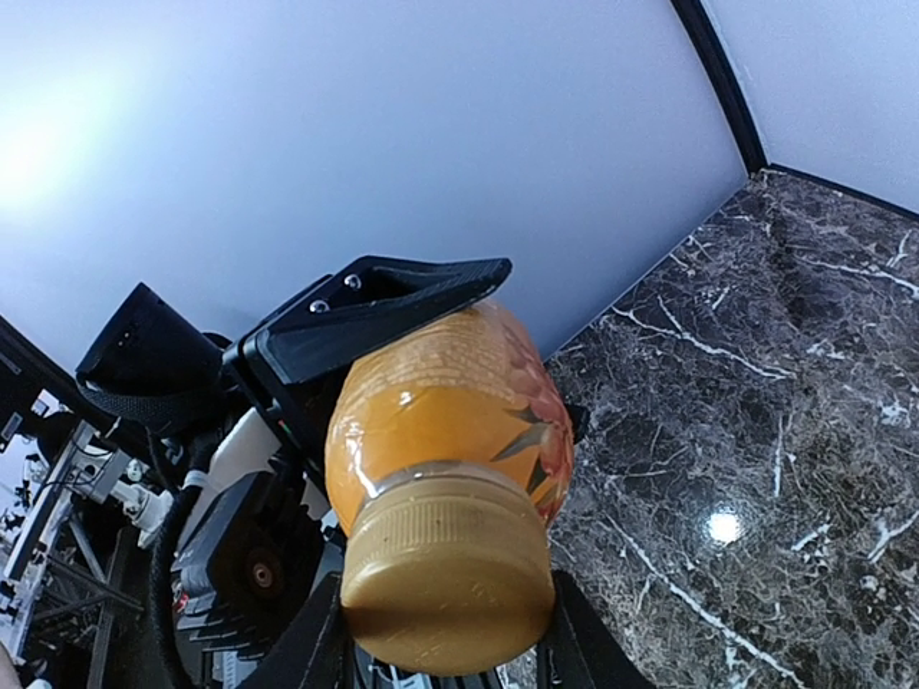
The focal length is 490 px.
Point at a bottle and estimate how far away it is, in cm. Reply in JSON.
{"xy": [451, 444], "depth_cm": 10.0}
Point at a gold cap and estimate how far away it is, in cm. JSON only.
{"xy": [448, 594], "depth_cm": 7.5}
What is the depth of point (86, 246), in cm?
49.2
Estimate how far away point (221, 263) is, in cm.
55.6
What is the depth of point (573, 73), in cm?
55.3
